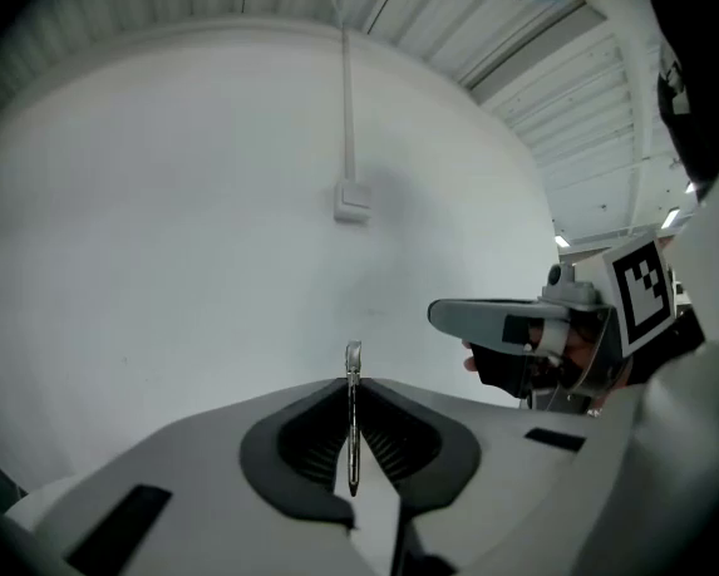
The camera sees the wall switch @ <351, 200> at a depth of 39.0 cm.
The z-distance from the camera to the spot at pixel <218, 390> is 29.6 cm.
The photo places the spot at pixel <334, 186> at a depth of 42.1 cm.
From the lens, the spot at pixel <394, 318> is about 46.6 cm away.
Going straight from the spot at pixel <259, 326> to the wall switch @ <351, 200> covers 32.9 cm.
